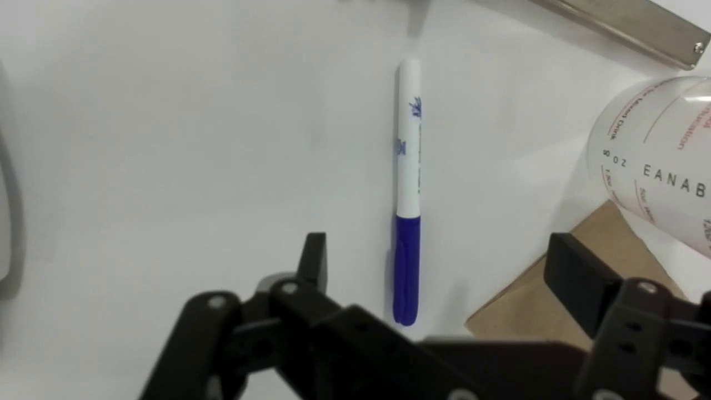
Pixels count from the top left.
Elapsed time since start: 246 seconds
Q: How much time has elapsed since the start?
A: 246 seconds
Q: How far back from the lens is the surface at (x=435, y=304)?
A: 23.0 centimeters
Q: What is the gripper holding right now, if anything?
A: The gripper isn't holding anything; its jaws are open.
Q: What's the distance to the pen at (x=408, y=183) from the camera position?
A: 20.1 centimeters
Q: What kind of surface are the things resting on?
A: A plain white surface
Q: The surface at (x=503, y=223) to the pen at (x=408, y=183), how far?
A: 5.9 centimeters
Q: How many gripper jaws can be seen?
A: Two
